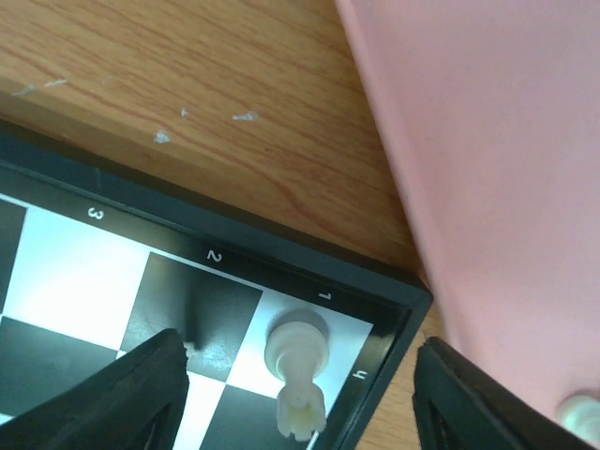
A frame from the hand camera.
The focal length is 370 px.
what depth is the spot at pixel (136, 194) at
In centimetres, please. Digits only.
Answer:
9.2
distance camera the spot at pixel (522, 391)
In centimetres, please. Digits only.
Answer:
12.9
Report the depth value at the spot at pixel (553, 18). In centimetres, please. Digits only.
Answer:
9.7
